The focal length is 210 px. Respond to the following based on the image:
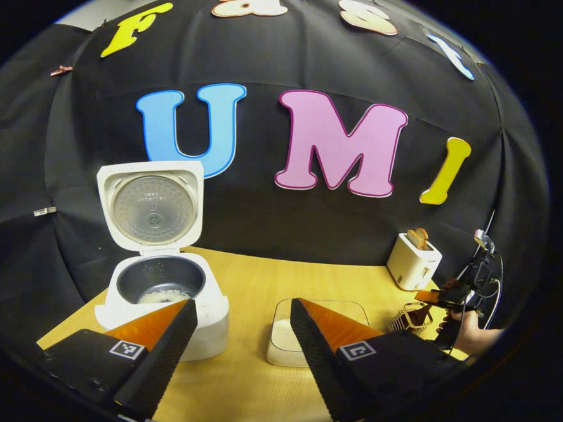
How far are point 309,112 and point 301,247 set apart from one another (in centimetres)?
48.8

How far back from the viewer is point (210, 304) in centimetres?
27.3

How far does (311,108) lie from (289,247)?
1.653ft

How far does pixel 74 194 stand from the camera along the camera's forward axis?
47.4cm

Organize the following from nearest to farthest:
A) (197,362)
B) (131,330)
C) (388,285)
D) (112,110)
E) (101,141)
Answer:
1. (131,330)
2. (197,362)
3. (112,110)
4. (101,141)
5. (388,285)

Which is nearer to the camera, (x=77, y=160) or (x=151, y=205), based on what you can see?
(x=151, y=205)

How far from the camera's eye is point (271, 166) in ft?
1.776

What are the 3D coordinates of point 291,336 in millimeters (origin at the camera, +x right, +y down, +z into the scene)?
(37, 324, 388)

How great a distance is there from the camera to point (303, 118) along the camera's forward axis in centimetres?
46.7

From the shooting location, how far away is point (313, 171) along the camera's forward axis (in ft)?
1.792

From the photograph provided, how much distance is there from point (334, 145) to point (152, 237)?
53.9cm

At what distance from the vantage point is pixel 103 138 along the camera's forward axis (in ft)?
1.485

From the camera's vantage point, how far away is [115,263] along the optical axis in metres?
0.647

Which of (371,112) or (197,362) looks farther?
(371,112)

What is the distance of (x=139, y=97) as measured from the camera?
40.4 cm

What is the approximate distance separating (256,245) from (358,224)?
36.1cm

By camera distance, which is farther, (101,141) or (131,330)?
(101,141)

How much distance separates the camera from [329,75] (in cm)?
40.2

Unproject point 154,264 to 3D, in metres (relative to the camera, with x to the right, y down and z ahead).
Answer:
(-0.313, 0.155, 0.422)

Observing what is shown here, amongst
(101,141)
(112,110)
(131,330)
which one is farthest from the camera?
(101,141)

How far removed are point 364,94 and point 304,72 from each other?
0.167 meters

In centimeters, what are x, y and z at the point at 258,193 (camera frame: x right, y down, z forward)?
(-6.6, -5.9, 58.6)

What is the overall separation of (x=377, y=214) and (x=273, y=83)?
0.535 meters
